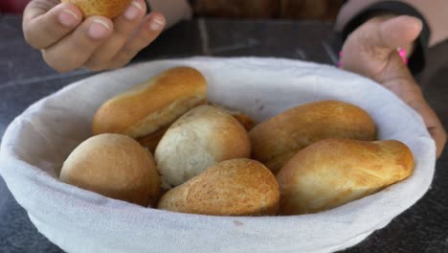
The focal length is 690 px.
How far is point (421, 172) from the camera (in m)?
0.487
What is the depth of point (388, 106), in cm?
57.9
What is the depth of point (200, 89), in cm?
60.2
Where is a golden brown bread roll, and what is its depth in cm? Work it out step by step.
Position in the image: (340, 173)
Endpoints: (280, 190), (412, 153)
Size in pixels = √((412 - 280)² + (190 - 153)²) = 137 px
True size ≈ 9.5 cm
Distance from the camera = focal length · true size / size in pixels = 690 · 9.5 / 137 = 47.8 cm
